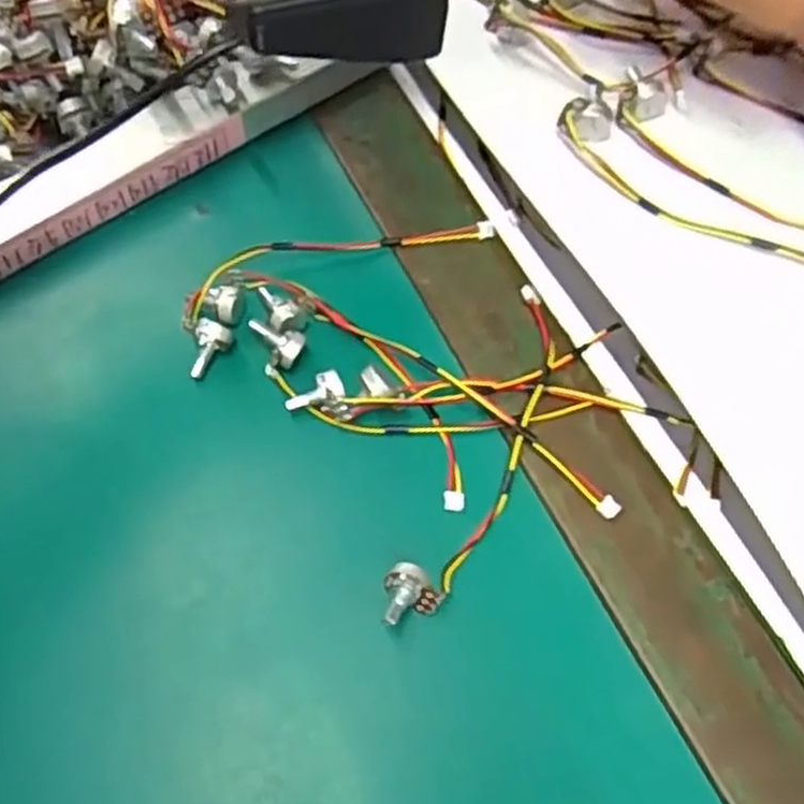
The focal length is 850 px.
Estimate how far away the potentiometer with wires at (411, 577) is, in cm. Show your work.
Opposite edges: (539, 301), (387, 625)
Physical size ~ 14.4 cm
Size in pixels = sqrt((539 - 387)**2 + (625 - 301)**2) = 358 px
Distance from the camera = focal length * physical size / size in pixels = 850 * 14.4 / 358 = 34.2 cm
